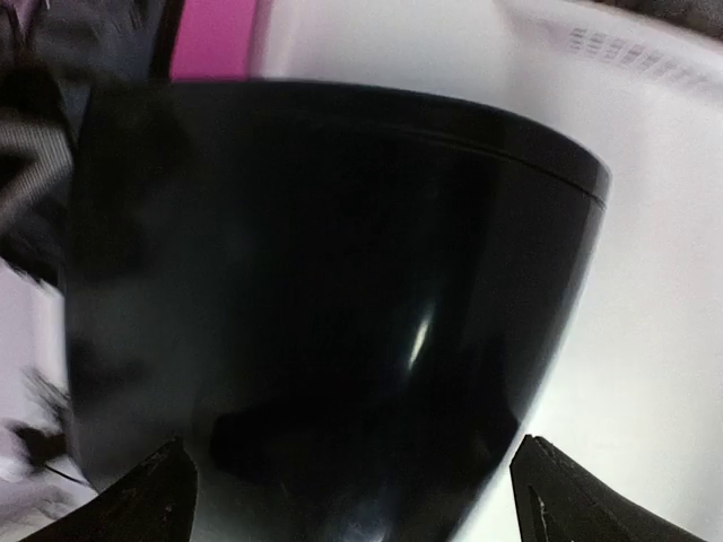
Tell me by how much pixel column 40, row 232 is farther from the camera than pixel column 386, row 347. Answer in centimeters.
25.8 cm.
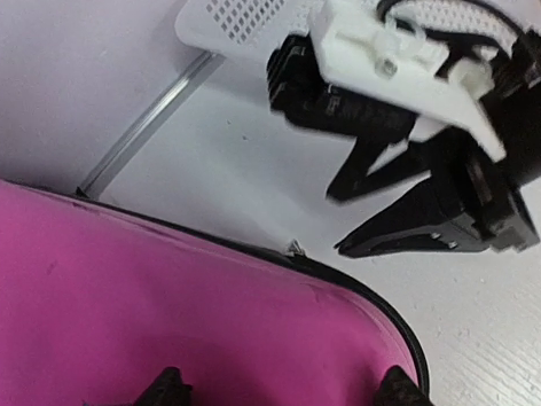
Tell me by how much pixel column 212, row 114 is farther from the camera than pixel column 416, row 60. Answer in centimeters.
29.8 cm.
